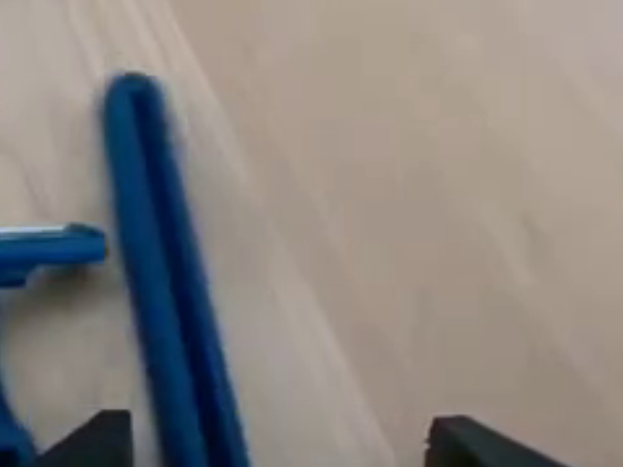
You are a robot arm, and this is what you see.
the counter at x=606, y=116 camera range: 150 mm.
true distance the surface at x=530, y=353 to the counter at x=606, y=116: 47 mm.
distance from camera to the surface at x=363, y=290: 128 mm.
